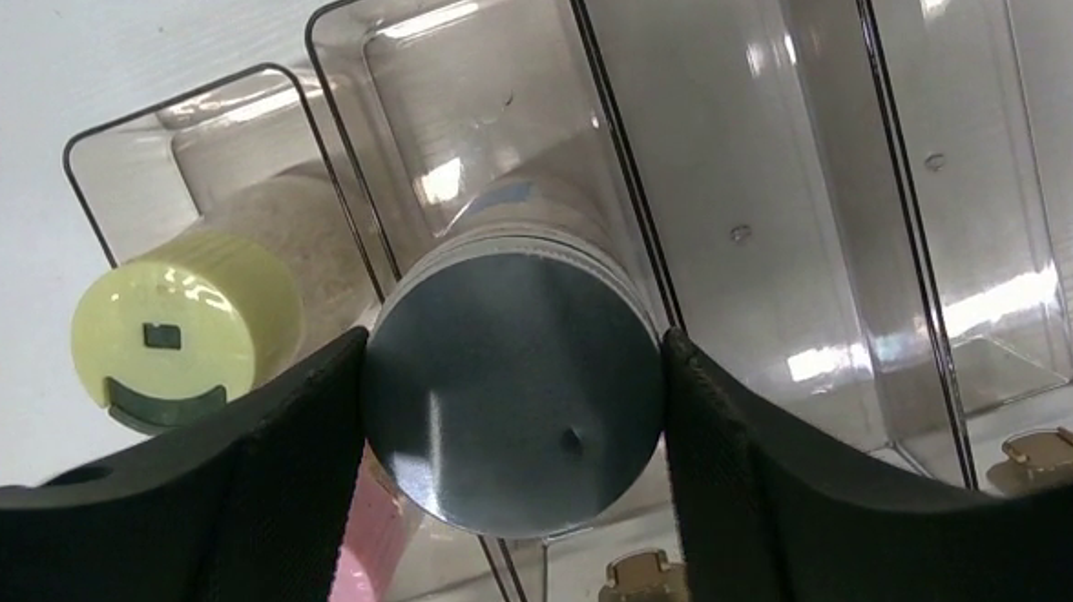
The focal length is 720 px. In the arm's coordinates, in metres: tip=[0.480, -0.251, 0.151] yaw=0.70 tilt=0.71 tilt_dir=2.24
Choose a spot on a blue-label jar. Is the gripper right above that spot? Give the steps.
Blue-label jar: pixel (506, 435)
Where the gripper would land: (512, 338)
Offset right in the picture: about -0.001 m
Offset up in the picture: about -0.014 m
Picture right, in the arm's axes = (cos(yaw), sin(yaw)) = (cos(0.70), sin(0.70)) = (0.765, 0.644)
Picture up, in the arm's axes = (-sin(yaw), cos(yaw)) = (-0.644, 0.765)
Move = offset right * picture right + offset up * picture up = -0.001 * (0.765, 0.644) + (-0.014) * (-0.644, 0.765) = (0.008, -0.011) m
Goal = tip + move = (0.480, -0.251) + (0.008, -0.011) = (0.488, -0.262) m
Length of the move = sqrt(0.008^2 + (-0.011)^2) = 0.014 m
Lined up (within 0.02 m)? 0.014 < 0.02, so yes
